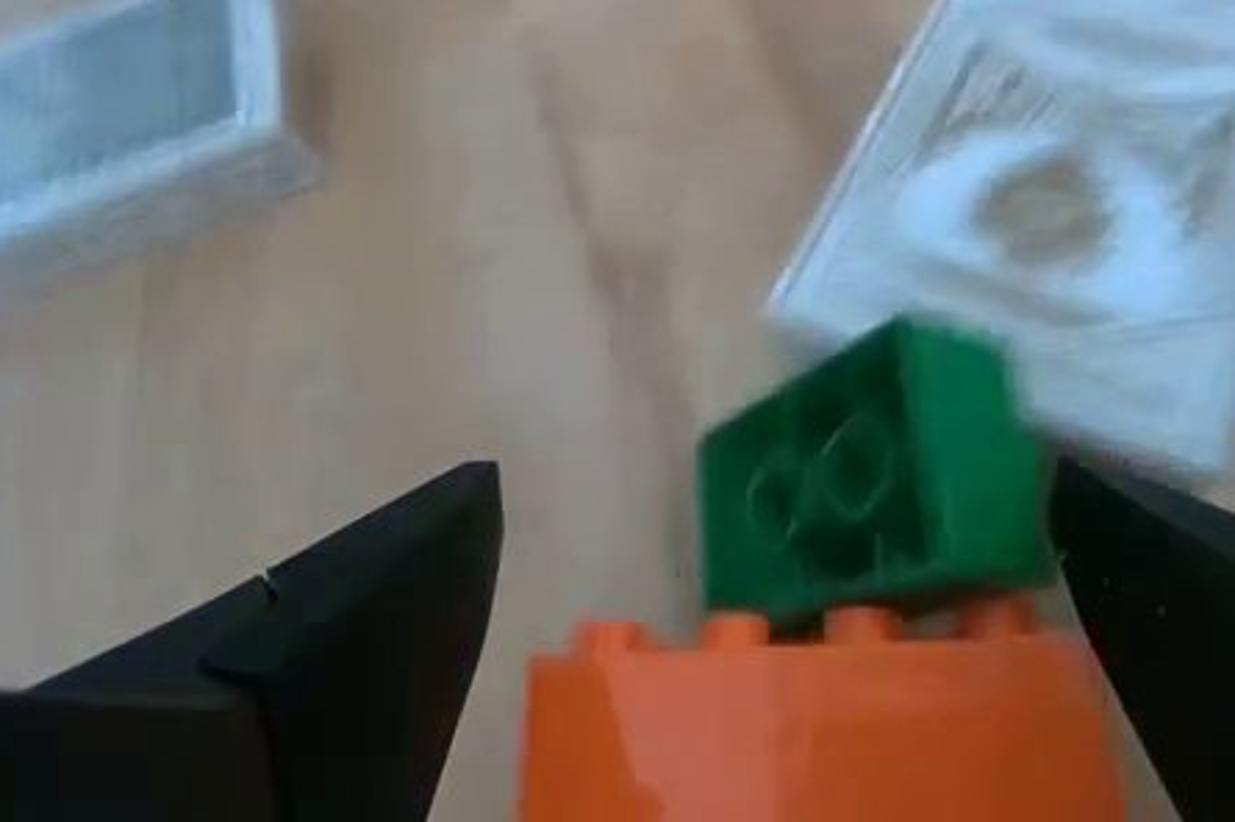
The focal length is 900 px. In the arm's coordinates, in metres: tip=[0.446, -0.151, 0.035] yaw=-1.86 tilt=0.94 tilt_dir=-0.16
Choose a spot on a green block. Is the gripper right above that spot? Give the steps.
Green block: pixel (867, 473)
Spot straight below the gripper: (778, 521)
Gap right in the image ≈ 0.012 m
Gap up in the image ≈ 0.003 m
Image right, in the arm's axes = (cos(yaw), sin(yaw)) = (cos(-1.86), sin(-1.86)) = (-0.285, -0.958)
Image up, in the arm's axes = (-sin(yaw), cos(yaw)) = (0.958, -0.285)
Move = gap right × image right + gap up × image up = 0.012 × (-0.285, -0.958) + 0.003 × (0.958, -0.285) = (-0.001, -0.012) m
New position = tip + move = (0.446, -0.151) + (-0.001, -0.012) = (0.445, -0.163) m
Length of the move = √((-0.001)² + (-0.012)²) = 0.012 m
Lined up (within 0.02 m)? 0.012 < 0.02, so yes
